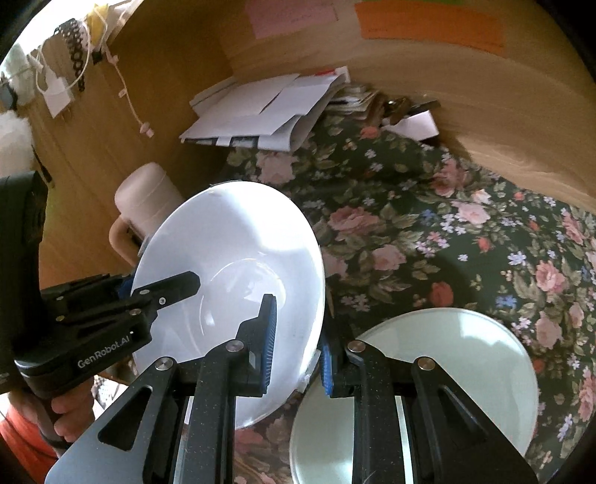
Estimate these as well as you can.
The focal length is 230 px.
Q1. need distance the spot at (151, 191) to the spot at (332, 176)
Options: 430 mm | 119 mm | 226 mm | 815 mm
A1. 226 mm

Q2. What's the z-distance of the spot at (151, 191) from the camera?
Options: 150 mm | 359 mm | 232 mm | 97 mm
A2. 232 mm

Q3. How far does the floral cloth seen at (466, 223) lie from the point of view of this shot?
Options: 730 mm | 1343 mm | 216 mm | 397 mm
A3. 216 mm

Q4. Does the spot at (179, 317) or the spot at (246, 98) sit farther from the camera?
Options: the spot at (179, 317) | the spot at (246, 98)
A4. the spot at (246, 98)

